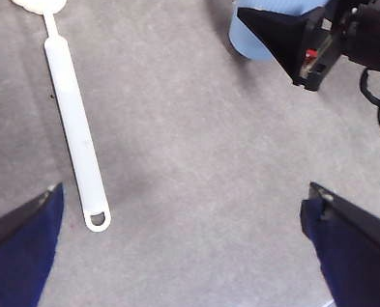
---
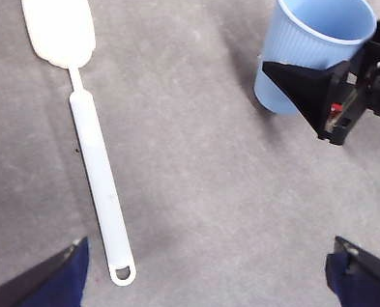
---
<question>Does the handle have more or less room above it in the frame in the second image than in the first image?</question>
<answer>more</answer>
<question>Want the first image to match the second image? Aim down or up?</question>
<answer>up</answer>
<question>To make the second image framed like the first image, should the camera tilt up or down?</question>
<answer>down</answer>
